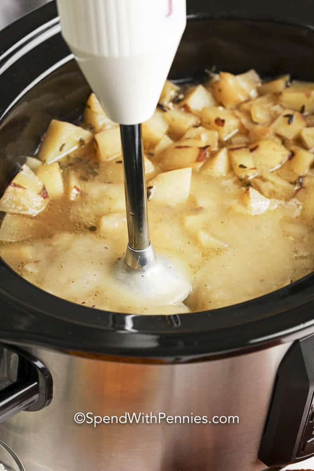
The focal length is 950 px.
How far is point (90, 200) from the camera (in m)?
1.12
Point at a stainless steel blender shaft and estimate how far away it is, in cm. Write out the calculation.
Position in the image: (135, 199)
Opposite edges: (130, 125), (140, 268)
Size in pixels = √((140 − 130)² + (268 − 125)²) = 143 px
Actual size ≈ 13.0 cm
Depth = focal length × actual size ÷ size in pixels = 950 × 13.0 ÷ 143 = 86.4 cm
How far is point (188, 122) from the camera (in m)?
1.23
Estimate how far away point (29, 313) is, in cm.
84.7
